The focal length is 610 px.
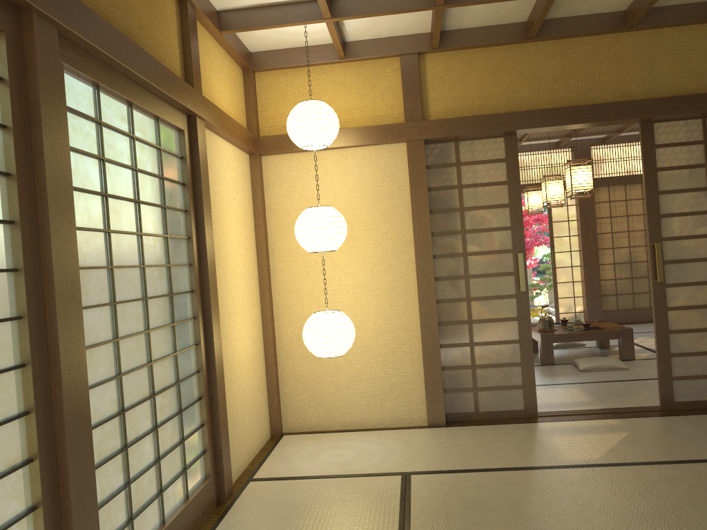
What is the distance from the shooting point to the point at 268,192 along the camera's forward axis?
4.91m

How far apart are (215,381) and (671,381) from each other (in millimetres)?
3481

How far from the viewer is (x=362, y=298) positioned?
191 inches

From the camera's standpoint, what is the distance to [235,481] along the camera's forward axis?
387cm

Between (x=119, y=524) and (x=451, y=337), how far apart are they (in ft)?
9.97

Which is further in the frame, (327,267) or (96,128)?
(327,267)

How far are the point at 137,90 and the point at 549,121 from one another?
10.1 ft

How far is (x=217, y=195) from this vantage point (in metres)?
3.95

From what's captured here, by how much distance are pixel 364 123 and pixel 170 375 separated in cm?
263

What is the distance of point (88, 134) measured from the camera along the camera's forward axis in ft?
7.97

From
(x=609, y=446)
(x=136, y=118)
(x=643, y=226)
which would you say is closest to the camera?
(x=136, y=118)

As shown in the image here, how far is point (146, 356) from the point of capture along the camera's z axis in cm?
280

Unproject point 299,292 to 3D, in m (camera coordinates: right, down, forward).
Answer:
(-0.43, 0.22, 4.89)

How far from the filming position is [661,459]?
365 centimetres

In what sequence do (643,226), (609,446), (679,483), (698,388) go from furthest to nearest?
(643,226) → (698,388) → (609,446) → (679,483)

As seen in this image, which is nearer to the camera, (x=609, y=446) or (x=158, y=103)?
(x=158, y=103)

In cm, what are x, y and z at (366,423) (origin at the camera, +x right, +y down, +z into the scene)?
(11, 126, 485)

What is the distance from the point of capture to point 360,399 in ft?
15.9

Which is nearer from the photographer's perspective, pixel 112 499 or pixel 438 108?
pixel 112 499

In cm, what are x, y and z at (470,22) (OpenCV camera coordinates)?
(87, -181, 456)

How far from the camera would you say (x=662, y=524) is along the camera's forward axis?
2825mm

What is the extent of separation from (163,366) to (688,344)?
393 centimetres

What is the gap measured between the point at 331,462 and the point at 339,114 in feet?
8.60
